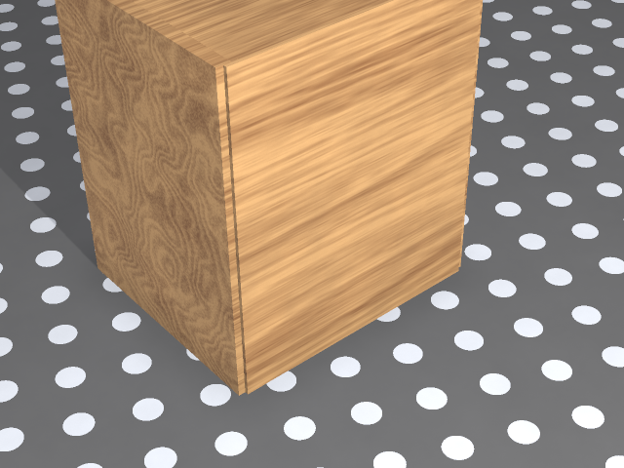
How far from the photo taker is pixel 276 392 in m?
0.93

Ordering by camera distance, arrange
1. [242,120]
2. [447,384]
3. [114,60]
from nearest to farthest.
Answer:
1. [242,120]
2. [114,60]
3. [447,384]

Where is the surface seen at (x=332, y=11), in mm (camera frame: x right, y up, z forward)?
(15, 158, 812)

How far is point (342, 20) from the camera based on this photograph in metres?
0.80

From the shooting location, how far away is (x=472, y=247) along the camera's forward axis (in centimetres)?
108.1

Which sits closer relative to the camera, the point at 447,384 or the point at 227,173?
the point at 227,173

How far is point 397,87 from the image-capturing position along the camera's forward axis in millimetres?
873

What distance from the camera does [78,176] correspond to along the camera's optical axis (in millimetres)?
1183

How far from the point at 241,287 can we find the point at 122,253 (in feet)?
0.59

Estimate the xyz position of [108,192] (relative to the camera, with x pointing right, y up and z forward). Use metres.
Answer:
(-0.172, 0.035, 0.970)

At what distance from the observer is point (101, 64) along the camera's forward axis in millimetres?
880

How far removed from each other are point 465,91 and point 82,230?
405 millimetres

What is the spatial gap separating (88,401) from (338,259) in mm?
232

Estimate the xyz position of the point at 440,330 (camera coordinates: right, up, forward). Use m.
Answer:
(0.110, -0.083, 0.989)

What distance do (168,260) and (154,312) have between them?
84 mm

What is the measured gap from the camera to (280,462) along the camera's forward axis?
2.859ft

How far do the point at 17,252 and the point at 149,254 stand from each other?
192 millimetres

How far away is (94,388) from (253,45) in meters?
0.33

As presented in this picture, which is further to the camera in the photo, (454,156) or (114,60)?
(454,156)

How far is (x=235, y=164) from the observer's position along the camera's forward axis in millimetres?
797

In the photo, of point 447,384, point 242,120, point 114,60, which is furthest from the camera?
point 447,384

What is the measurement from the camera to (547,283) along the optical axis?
103.7 centimetres
